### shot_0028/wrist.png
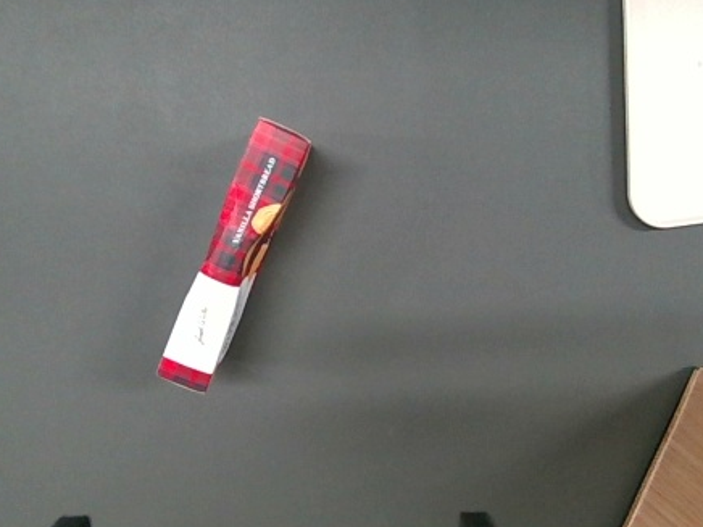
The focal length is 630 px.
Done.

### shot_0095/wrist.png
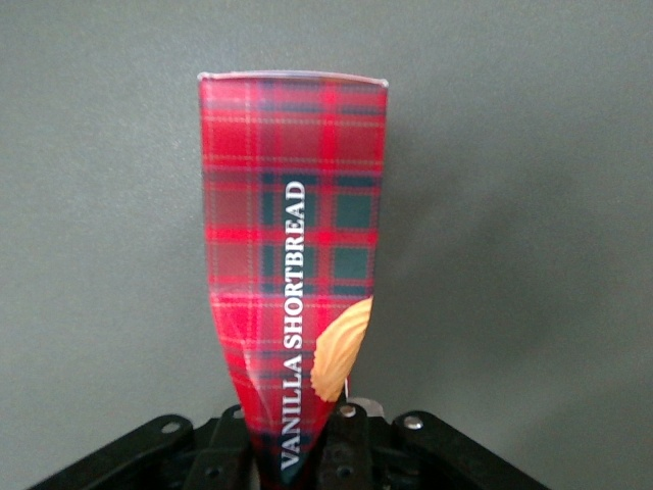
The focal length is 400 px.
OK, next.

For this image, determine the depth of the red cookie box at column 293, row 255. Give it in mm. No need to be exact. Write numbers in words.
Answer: Ninety millimetres.
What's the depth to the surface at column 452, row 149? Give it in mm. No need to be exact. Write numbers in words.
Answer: One hundred eighty millimetres.
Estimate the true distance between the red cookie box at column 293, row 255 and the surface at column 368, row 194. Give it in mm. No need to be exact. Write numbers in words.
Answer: Twenty-two millimetres.
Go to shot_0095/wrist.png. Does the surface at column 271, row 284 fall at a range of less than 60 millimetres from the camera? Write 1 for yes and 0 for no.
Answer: 0
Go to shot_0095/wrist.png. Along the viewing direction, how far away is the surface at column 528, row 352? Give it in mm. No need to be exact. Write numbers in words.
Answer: Two hundred two millimetres.
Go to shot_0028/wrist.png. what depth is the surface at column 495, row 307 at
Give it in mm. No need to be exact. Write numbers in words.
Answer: Five hundred eighty millimetres.
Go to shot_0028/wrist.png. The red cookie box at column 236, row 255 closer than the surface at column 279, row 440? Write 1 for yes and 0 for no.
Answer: 1
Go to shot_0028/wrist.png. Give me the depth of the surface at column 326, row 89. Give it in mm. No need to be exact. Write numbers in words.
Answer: Five hundred forty-six millimetres.
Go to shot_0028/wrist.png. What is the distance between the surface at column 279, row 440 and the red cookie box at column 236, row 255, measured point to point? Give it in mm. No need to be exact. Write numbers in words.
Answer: Two hundred fifteen millimetres.
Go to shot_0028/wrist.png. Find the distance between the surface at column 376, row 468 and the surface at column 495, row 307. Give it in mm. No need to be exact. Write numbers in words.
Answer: One hundred ninety millimetres.
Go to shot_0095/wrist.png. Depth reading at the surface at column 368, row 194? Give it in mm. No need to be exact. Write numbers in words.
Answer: Eighty-eight millimetres.
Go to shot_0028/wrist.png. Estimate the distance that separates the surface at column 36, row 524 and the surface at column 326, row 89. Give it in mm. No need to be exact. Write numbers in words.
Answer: Four hundred ninety-two millimetres.
